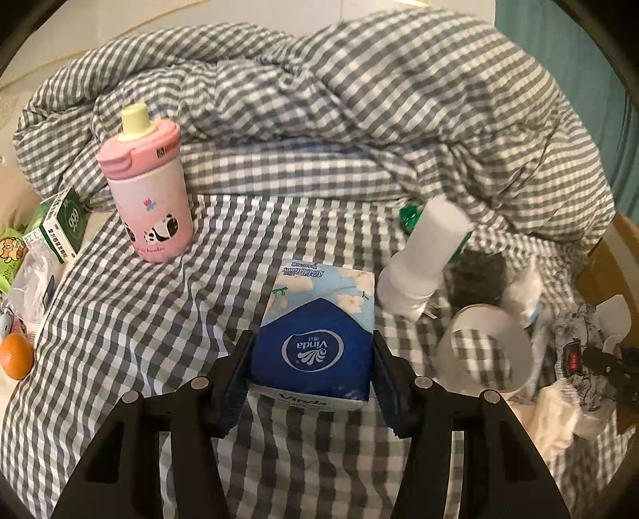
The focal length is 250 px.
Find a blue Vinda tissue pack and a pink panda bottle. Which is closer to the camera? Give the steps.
Blue Vinda tissue pack: pixel (311, 359), depth ≈ 9.4 cm
Pink panda bottle: pixel (140, 165), depth ≈ 15.1 cm
Depths: 9.4 < 15.1
Answer: blue Vinda tissue pack
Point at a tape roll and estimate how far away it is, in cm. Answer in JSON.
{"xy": [489, 319], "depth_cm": 16.7}
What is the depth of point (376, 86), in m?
0.193
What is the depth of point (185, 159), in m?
0.258
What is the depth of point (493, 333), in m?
0.169
